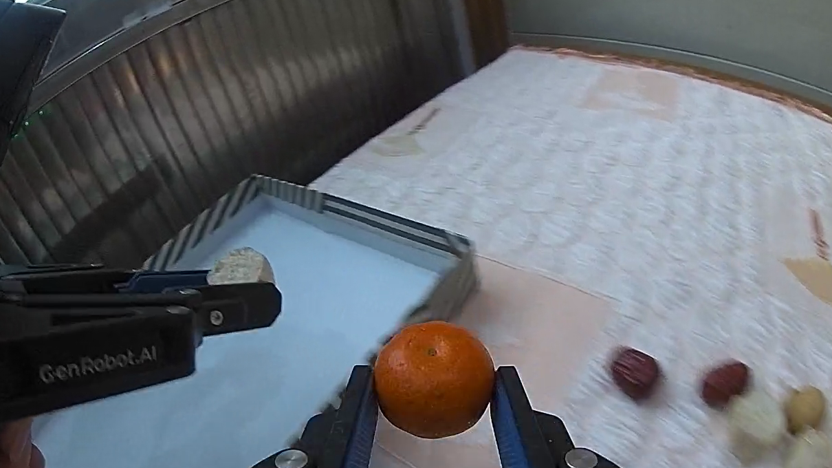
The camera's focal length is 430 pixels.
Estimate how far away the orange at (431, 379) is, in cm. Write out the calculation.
Real span ≈ 3.3 cm
Edges: (374, 379), (494, 379)
Apparent span = 494 − 374 = 120 px
Distance = focal length × real span / apparent span = 430 × 3.3 / 120 = 11.8 cm
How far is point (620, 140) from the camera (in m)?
0.34
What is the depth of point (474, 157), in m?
0.36
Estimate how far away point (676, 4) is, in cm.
48.5
